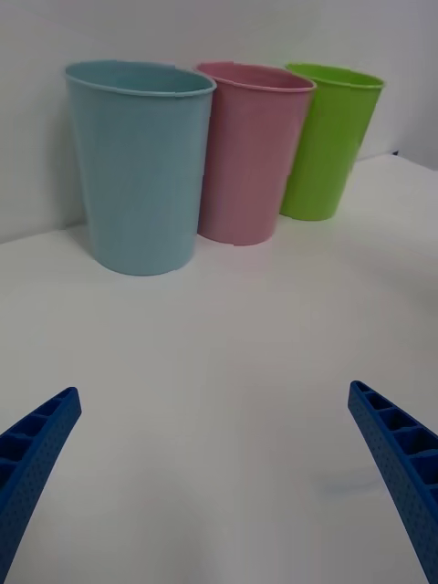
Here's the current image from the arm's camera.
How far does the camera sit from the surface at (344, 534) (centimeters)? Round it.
Around 26 cm

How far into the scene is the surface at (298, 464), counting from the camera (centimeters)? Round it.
Around 29 cm

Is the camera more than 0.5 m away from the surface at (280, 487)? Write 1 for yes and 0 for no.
0

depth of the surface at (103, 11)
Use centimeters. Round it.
Around 42 cm

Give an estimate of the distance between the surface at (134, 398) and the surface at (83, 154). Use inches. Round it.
Around 11 in

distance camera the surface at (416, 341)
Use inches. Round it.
Around 17 in

